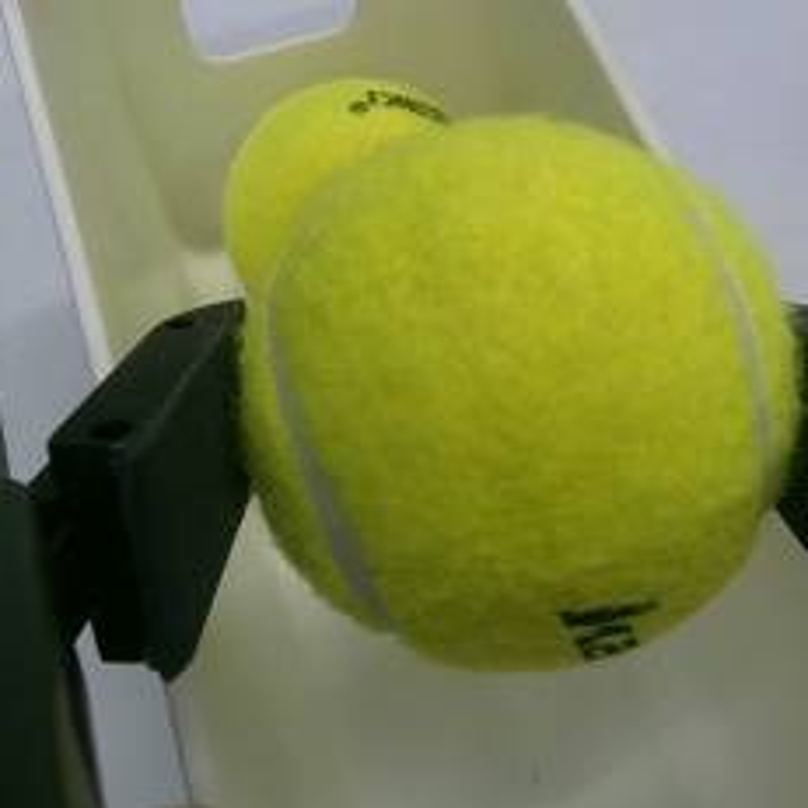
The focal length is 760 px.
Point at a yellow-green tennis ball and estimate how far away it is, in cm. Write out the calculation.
Pixel: (348, 113)
Endpoints: (225, 238), (395, 81)
Size in pixels = sqrt((395 - 225)^2 + (238 - 81)^2) = 231 px
Physical size: about 5.1 cm
Depth = focal length * physical size / size in pixels = 760 * 5.1 / 231 = 16.8 cm
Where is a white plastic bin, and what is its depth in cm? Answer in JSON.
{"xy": [760, 729], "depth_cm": 15.7}
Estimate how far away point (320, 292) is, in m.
0.083
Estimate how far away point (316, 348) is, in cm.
8.2
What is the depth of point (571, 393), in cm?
7.6
